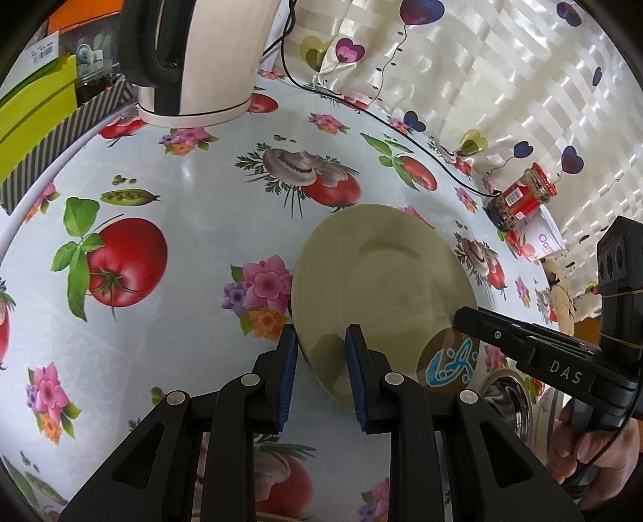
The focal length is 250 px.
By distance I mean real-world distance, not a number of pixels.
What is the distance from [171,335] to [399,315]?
14.2cm

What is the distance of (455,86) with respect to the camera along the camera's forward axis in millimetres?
265

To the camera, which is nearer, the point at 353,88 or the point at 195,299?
the point at 195,299

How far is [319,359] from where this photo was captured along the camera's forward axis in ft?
0.383

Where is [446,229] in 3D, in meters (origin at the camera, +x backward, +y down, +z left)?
(-0.266, -0.048, -0.152)

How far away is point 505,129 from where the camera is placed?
29.4 cm

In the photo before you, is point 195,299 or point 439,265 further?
point 439,265

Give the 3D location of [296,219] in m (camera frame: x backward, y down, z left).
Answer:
(-0.190, -0.039, 0.018)

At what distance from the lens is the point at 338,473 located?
11.6 centimetres

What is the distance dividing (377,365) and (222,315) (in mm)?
95

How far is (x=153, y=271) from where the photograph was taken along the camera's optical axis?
0.132 metres

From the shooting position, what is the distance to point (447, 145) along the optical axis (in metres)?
0.389

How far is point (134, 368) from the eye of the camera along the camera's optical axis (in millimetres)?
104

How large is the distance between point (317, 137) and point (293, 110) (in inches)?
2.63

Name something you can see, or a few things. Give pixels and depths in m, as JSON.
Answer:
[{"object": "flowered tablecloth", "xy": [169, 193], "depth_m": 0.160}, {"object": "pale plate", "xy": [382, 297], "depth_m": 0.154}]

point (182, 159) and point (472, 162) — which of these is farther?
point (472, 162)

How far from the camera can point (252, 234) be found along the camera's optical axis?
17.0 centimetres

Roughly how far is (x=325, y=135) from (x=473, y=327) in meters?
0.257
